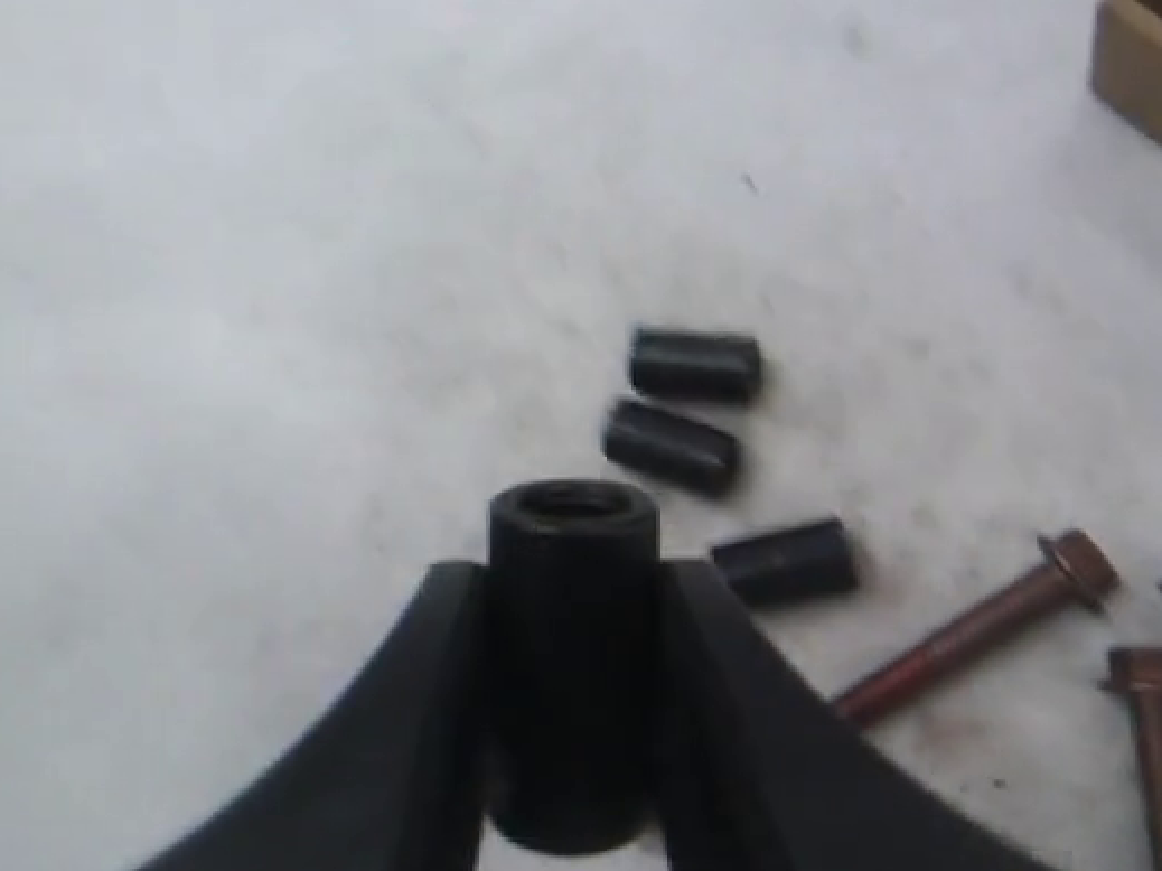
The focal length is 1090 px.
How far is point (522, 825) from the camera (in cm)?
11.0
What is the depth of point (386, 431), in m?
0.332
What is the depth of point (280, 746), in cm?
30.8
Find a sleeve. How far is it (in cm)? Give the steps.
Position in the image: (574, 713)
Opposite edges: (573, 480), (573, 856)
Size in the image = 856 - 480 = 376 px
Real size ≈ 3.7 cm
Distance from the camera = focal length × real size / size in the image = 1090 × 3.7 / 376 = 10.7 cm
